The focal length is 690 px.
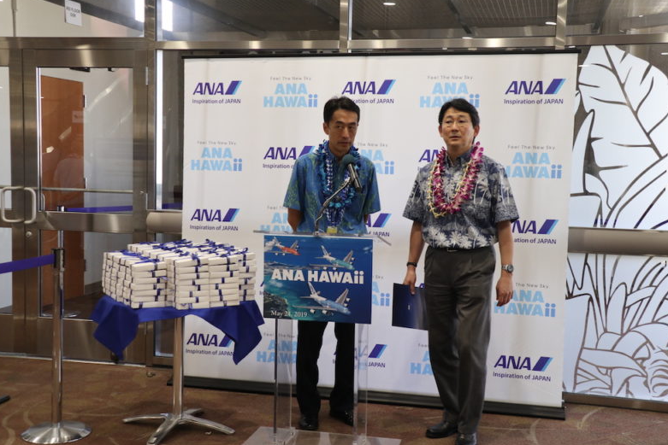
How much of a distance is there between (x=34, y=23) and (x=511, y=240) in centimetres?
379

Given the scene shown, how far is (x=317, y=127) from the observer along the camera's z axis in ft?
14.5

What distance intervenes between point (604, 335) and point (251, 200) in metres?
2.41

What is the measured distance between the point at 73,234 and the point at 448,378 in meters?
2.99

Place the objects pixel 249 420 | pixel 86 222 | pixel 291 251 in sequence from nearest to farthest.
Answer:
pixel 291 251 → pixel 249 420 → pixel 86 222

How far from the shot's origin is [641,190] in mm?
4286

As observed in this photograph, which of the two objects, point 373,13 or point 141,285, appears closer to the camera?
point 141,285

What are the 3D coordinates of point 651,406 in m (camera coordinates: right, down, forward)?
(1.96, 1.14, 4.29)

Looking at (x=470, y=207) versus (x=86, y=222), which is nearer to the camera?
(x=470, y=207)

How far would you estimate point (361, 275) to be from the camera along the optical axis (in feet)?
10.5

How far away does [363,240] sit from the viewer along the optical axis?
321 cm

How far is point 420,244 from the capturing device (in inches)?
148

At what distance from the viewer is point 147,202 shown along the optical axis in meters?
4.92

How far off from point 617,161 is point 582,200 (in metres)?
0.32

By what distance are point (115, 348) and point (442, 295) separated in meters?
1.66

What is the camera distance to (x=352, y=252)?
10.5ft

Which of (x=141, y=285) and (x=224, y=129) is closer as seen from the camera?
(x=141, y=285)

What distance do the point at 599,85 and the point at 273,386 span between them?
9.19 feet

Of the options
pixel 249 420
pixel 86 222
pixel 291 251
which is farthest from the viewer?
pixel 86 222

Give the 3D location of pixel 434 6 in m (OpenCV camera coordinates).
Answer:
(0.65, -1.40, 4.49)

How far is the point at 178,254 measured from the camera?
3.51m

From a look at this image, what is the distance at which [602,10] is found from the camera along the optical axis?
4252 mm

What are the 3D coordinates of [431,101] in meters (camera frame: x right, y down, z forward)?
(0.60, -0.74, 4.25)
